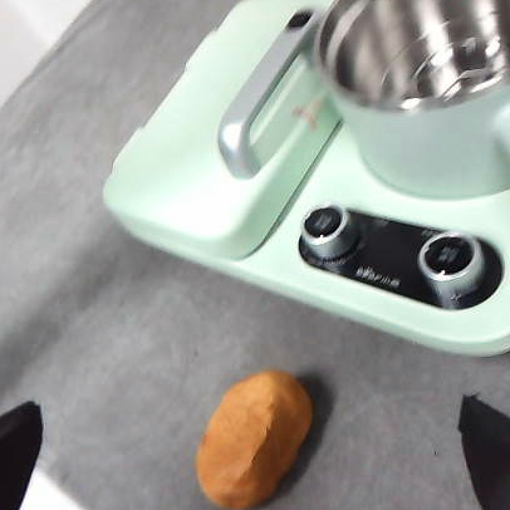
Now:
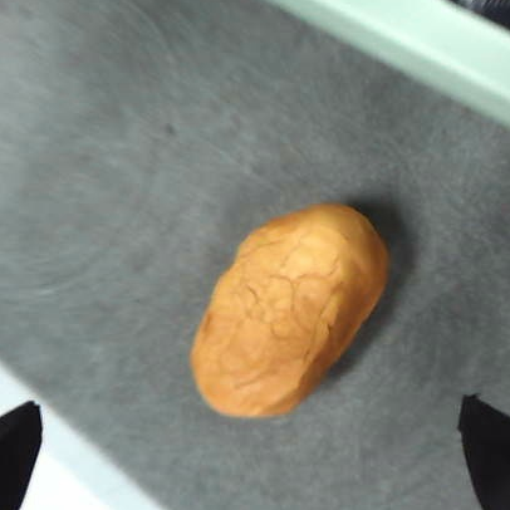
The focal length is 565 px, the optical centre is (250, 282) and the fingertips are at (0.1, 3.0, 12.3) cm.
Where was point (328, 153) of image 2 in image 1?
[281, 354]
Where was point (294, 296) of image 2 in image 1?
[248, 415]
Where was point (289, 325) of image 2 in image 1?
[246, 431]
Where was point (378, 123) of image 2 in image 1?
[307, 335]
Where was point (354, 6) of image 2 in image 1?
[274, 274]
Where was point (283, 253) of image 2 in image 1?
[242, 394]
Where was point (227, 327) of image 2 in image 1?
[214, 439]
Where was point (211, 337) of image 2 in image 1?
[206, 447]
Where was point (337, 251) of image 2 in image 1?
[269, 388]
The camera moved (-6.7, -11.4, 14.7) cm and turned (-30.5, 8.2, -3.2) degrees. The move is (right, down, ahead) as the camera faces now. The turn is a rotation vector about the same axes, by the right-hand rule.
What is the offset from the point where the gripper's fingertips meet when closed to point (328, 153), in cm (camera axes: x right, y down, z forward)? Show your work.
Match in image 1: (281, 354)
Lens distortion: small
Without the rotation = (281, 354) rotated by (30.5, -8.2, 3.2) degrees = (202, 38)
Shift in x = 202 − 328 = -126 px
Pixels from centre = 202 − 250 = -48 px
Depth = (focal length × move right − pixels from centre × move ahead) / shift = (565 × (-6.7) − (-48) × 14.7) / (-126) = (-3785.5 − (-705.6)) / (-126) = -3079.9 / (-126) = 24.4 cm
Right of the camera = (x − centre x) × depth / focal length = (328 − 250) × 24.4 / 565 = 3.4 cm
Down from the camera = (y − centre y) × depth / focal length = (153 − 282) × 24.4 / 565 = -5.6 cm
From the fingertips = (right, down, depth) − fingertips = (3.4, -5.6, 24.4) − (0.1, 3.0, 12.3) = (3.3, -8.6, 12.1) cm
Between the fingers? no
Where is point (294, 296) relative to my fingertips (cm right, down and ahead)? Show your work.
Match in image 1: (248, 415)
Lens distortion: small
Without the rotation = (248, 415) rotated by (30.5, -8.2, 3.2) degrees = (165, 103)
Shift in y = 103 − 296 = -193 px
Pixels from centre = 103 − 282 = -179 px
Depth = (focal length × move down − pixels from centre × move ahead) / shift = (565 × (-11.4) − (-179) × 14.7) / (-193) = (-6441 − (-2631.3)) / (-193) = -3809.7 / (-193) = 19.7 cm
Right of the camera = (x − centre x) × depth / focal length = (294 − 250) × 19.7 / 565 = 1.5 cm
Down from the camera = (y − centre y) × depth / focal length = (296 − 282) × 19.7 / 565 = 0.5 cm
From the fingertips = (right, down, depth) − fingertips = (1.5, 0.5, 19.7) − (0.1, 3.0, 12.3) = (1.4, -2.5, 7.4) cm
Between the fingers? no
